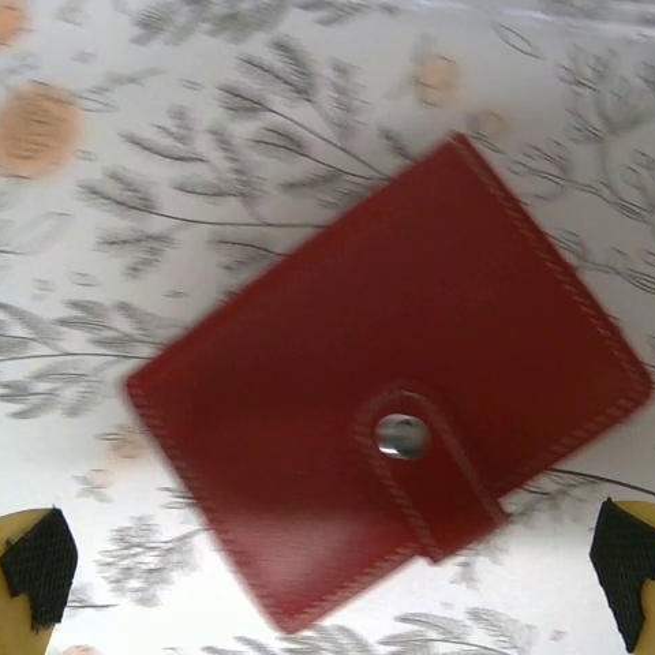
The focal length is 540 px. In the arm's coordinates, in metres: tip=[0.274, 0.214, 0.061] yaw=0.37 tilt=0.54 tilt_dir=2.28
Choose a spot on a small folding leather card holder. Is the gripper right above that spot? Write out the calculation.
Small folding leather card holder: pixel (347, 416)
Where the gripper would land: (358, 491)
Gap right in the image ≈ -0.002 m
Gap up in the image ≈ 0.017 m
Image right, in the arm's axes = (cos(yaw), sin(yaw)) = (cos(0.37), sin(0.37)) = (0.932, 0.362)
Image up, in the arm's axes = (-sin(yaw), cos(yaw)) = (-0.362, 0.932)
Move = gap right × image right + gap up × image up = -0.002 × (0.932, 0.362) + 0.017 × (-0.362, 0.932) = (-0.008, 0.015) m
Target = tip + move = (0.274, 0.214) + (-0.008, 0.015) = (0.266, 0.229) m
Length of the move = √((-0.008)² + 0.015²) = 0.017 m
Lined up (within 0.02 m)? 0.017 < 0.02, so yes
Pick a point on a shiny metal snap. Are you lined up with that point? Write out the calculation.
Shiny metal snap: pixel (401, 435)
Where the gripper would land: (358, 491)
Gap right in the image ≈ 0.010 m
Gap up in the image ≈ 0.012 m
Image right, in the arm's axes = (cos(yaw), sin(yaw)) = (cos(0.37), sin(0.37)) = (0.932, 0.362)
Image up, in the arm's axes = (-sin(yaw), cos(yaw)) = (-0.362, 0.932)
Move = gap right × image right + gap up × image up = 0.010 × (0.932, 0.362) + 0.012 × (-0.362, 0.932) = (0.005, 0.015) m
Target = tip + move = (0.274, 0.214) + (0.005, 0.015) = (0.279, 0.229) m
Length of the move = √(0.005² + 0.015²) = 0.016 m
Lined up (within 0.02 m)? 0.016 < 0.02, so yes
